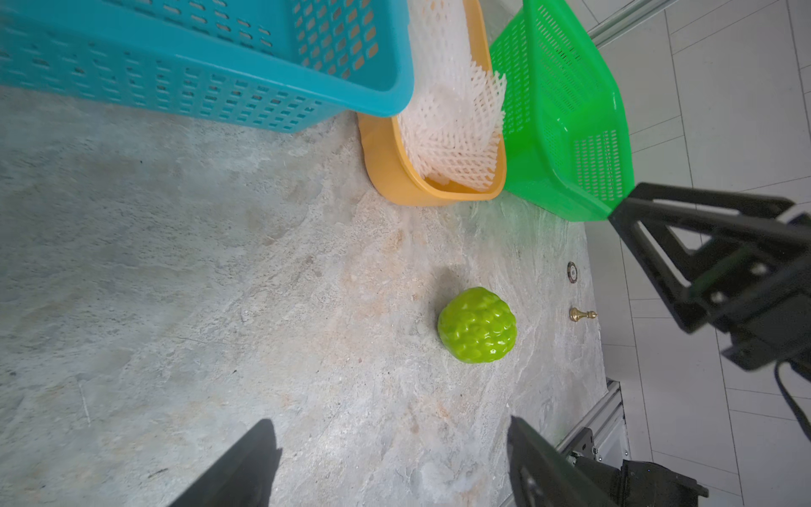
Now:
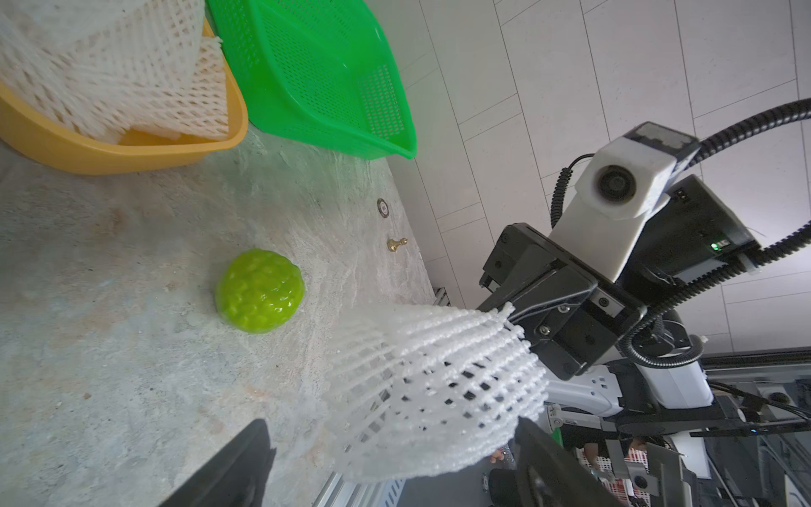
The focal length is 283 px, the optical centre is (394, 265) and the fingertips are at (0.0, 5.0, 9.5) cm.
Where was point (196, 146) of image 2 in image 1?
[466, 195]
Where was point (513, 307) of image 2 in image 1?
out of view
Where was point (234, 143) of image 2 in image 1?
[493, 196]
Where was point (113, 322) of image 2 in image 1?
[382, 312]
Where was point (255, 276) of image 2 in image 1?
[485, 315]
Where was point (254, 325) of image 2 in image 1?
[467, 355]
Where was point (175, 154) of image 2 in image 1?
[453, 199]
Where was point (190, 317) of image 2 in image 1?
[419, 325]
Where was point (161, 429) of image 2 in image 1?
[386, 408]
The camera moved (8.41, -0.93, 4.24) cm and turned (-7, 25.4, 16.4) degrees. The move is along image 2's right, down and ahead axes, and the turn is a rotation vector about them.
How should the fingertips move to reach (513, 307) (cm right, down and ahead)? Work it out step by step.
Match in image 1: out of view, so can't triangulate
Depth ≈ 16.2 cm
Right of the camera ≈ 6.8 cm
Down from the camera ≈ 2.2 cm
From the fingertips = (right, down, depth) - fingertips = (6.8, 2.2, 16.2) - (0.0, 5.0, 9.5) = (6.8, -2.8, 6.7) cm
Between the fingers? no
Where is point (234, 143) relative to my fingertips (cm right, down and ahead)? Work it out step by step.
Match in image 1: (493, 196)
Lens distortion: small
Without the rotation = (493, 196) rotated by (7, -25.4, -16.4) degrees = (338, 154)
Parallax in x = 338 - 234 = 104 px
Pixels from centre = 338 - 394 = -56 px
Depth = (focal length × move right - pixels from centre × move ahead) / parallax = (283 × 8.41 - (-56) × 4.24) / 104 = (2380.03 - (-237.44)) / 104 = 2617.47 / 104 = 25.2 cm
Right of the camera ≈ -14.2 cm
Down from the camera ≈ -10.2 cm
From the fingertips = (right, down, depth) - fingertips = (-14.2, -10.2, 25.2) - (0.0, 5.0, 9.5) = (-14.2, -15.2, 15.7) cm
Between the fingers? no
